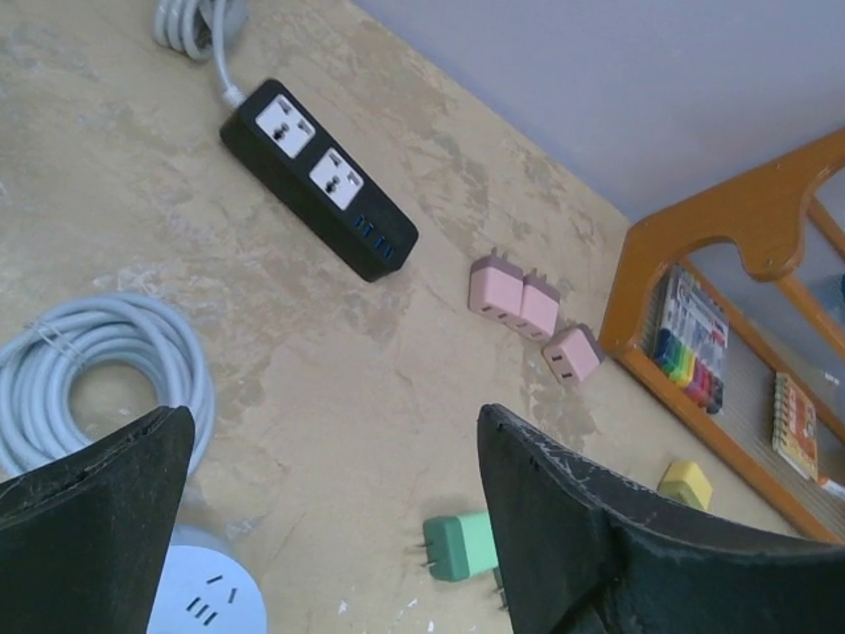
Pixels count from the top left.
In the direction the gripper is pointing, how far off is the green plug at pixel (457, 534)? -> Approx. 73 mm.
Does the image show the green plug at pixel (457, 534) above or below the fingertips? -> Below.
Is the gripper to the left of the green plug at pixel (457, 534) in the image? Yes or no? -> yes
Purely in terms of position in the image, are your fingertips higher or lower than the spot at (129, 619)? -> Higher.
